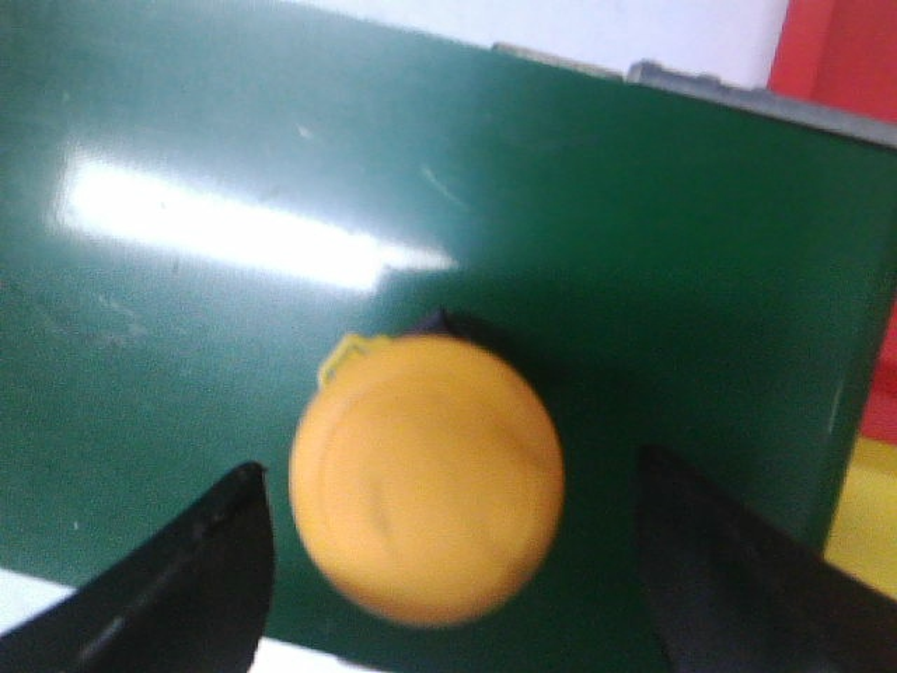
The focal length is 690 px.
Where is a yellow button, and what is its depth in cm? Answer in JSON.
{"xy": [428, 478], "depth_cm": 9.5}
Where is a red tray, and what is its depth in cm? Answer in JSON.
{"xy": [841, 58], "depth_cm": 22.9}
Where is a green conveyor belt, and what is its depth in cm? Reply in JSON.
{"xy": [212, 168], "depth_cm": 16.7}
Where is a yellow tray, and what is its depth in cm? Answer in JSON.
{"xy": [862, 526], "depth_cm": 23.4}
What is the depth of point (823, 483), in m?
0.167
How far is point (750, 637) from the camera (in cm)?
7.7
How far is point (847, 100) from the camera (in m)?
0.229
